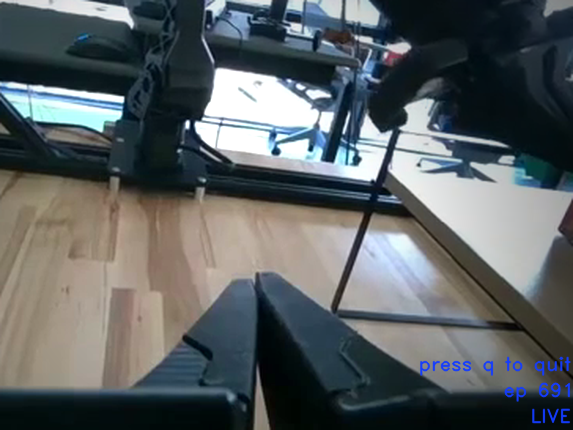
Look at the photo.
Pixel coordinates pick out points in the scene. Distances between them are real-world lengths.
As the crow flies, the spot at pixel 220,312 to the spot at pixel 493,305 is 56 cm.
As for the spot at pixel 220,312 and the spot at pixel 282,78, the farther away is the spot at pixel 282,78.
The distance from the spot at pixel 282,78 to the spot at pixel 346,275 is 67 cm.
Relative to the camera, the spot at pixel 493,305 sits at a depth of 58 cm.
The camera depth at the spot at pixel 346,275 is 48 cm.
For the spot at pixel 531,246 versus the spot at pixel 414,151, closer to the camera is the spot at pixel 531,246.
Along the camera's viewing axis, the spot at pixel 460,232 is 34 cm out.
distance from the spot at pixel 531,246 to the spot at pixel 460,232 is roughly 5 cm
